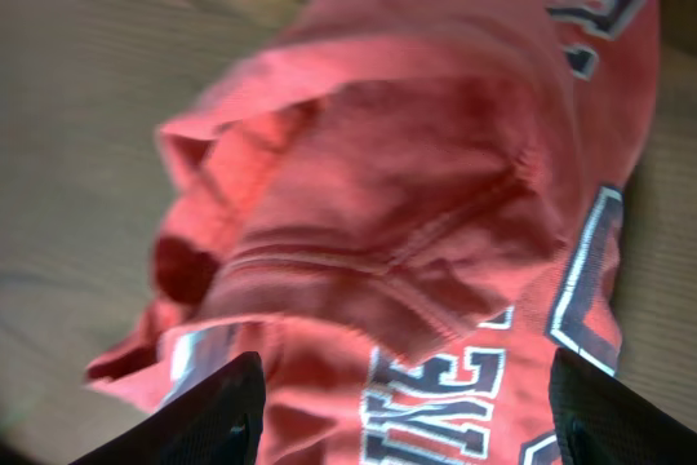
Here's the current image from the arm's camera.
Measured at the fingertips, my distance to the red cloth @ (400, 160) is 0.059 m.
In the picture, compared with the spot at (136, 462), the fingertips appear higher.
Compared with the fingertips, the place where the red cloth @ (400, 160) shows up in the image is higher.
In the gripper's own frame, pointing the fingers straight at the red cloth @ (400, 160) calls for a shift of 0.001 m to the left and 0.040 m up.
